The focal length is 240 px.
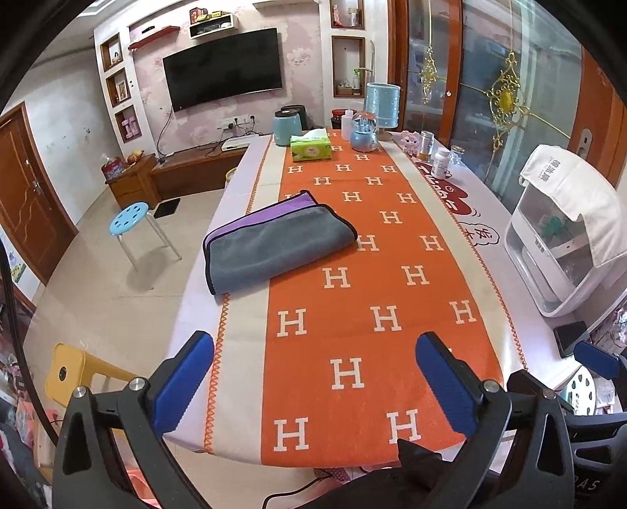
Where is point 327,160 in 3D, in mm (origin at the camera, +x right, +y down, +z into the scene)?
(50, -352, 758)

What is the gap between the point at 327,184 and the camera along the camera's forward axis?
64.6 cm

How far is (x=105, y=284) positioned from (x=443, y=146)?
8.078ft

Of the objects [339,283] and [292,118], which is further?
[292,118]

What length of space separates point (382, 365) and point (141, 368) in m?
1.357

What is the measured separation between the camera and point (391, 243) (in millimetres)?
481

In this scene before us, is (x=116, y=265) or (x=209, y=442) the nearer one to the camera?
(x=209, y=442)

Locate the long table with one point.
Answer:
(541, 337)

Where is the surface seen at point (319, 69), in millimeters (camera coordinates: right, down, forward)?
(64, -1770, 1652)

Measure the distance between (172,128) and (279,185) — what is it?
221.0 centimetres

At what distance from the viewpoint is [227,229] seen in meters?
0.529

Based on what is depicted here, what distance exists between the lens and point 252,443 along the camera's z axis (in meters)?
0.247

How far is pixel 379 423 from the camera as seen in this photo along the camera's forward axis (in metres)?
0.261

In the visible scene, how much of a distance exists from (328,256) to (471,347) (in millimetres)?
314

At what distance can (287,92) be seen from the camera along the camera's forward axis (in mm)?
1821

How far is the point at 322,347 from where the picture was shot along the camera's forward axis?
344mm

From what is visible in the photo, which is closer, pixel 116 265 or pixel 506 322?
pixel 506 322

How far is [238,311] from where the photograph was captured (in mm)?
391
